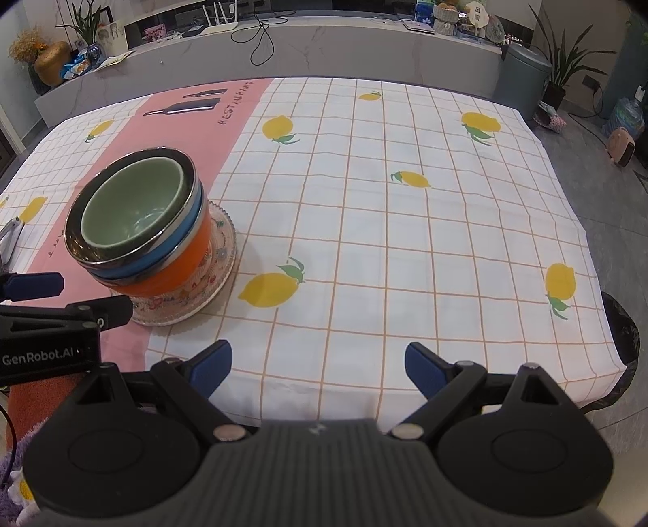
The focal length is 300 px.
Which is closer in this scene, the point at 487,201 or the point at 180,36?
the point at 487,201

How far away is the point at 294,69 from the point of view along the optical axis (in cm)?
132.4

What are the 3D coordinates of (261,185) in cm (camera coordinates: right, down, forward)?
(-7.1, -10.8, 36.2)

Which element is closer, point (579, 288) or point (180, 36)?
point (579, 288)

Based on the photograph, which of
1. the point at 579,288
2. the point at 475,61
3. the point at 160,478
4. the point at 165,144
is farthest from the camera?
the point at 475,61

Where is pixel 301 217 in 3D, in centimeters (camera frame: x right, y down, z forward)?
(-2.0, -6.1, 33.3)

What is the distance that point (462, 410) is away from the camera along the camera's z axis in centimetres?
6.9

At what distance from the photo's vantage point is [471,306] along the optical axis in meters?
0.28

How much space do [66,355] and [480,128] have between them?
1.964ft

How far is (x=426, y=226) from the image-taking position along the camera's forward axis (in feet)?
1.07

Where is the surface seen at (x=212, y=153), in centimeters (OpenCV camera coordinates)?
(-15.7, -17.5, 40.3)

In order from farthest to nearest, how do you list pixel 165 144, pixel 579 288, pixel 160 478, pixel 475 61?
pixel 475 61 → pixel 165 144 → pixel 579 288 → pixel 160 478

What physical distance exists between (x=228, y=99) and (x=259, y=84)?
77 millimetres

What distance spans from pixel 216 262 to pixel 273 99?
1.180 ft

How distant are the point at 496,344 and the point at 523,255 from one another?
4.99 inches

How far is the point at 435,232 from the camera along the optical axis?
321mm

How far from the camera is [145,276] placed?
0.651ft

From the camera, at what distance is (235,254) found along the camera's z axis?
0.31 metres

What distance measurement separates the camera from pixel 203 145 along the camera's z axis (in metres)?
0.41

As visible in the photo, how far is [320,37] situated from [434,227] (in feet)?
4.55

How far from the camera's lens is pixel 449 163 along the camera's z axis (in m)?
0.38

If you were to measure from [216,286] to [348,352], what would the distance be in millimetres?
131

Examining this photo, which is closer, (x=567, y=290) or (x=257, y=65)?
(x=567, y=290)
